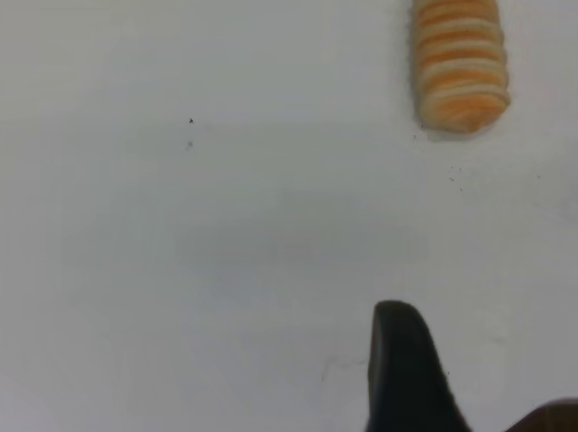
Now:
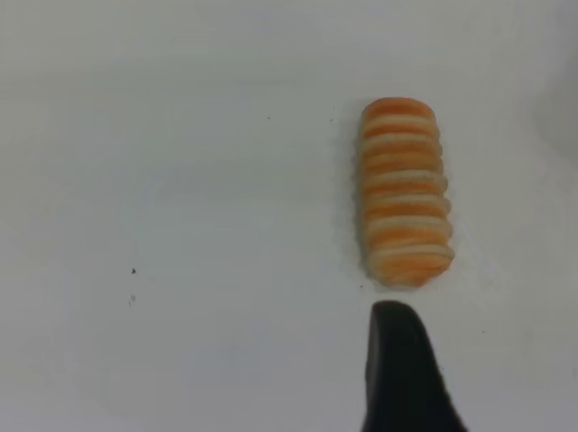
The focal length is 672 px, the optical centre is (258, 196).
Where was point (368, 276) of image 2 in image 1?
[421, 127]
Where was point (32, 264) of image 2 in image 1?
[96, 115]
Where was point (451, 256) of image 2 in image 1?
[508, 100]
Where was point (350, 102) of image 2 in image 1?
out of view
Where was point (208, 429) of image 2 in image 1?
[261, 258]
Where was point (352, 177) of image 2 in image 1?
[407, 41]
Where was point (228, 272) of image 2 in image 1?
[282, 123]
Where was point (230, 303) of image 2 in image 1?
[284, 151]
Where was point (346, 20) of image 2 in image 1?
out of view
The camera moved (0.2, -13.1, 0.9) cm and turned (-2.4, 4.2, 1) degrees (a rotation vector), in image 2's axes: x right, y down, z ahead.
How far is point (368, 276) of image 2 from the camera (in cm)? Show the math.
In image 1: (421, 127)
Lens distortion: small
With the camera's turn undone = (421, 127) rotated by (2.4, -4.2, -1) degrees = (369, 97)
Disparity in y = 97 - 276 = -179 px
Pixels from centre = 97 - 196 = -99 px
Depth = (focal length * move down - pixels from centre * move ahead) / disparity = (672 * (-13.1) - (-99) * 0.9) / (-179) = (-8803.2 - (-89.1)) / (-179) = -8714.1 / (-179) = 48.7 cm
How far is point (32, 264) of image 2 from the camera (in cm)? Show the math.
In image 1: (96, 115)
Lens distortion: small
With the camera's turn undone = (96, 115) rotated by (2.4, -4.2, -1) degrees = (40, 88)
Disparity in y = 88 - 264 = -176 px
Pixels from centre = 88 - 196 = -108 px
Depth = (focal length * move down - pixels from centre * move ahead) / disparity = (672 * (-13.1) - (-108) * 0.9) / (-176) = (-8803.2 - (-97.2)) / (-176) = -8706 / (-176) = 49.5 cm
